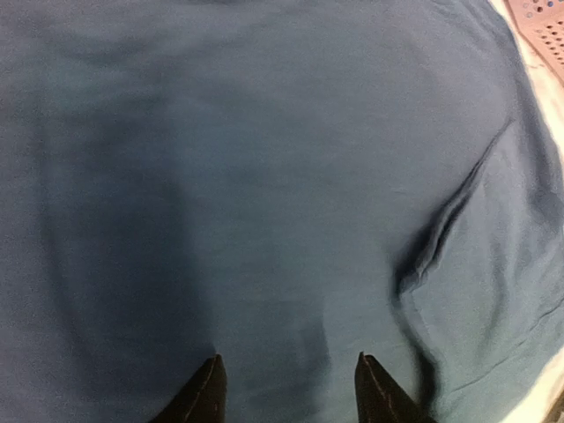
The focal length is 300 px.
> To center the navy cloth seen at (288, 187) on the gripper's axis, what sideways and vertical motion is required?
left by 0.1cm, up by 5.0cm
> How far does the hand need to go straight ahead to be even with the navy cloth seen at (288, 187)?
4.6cm
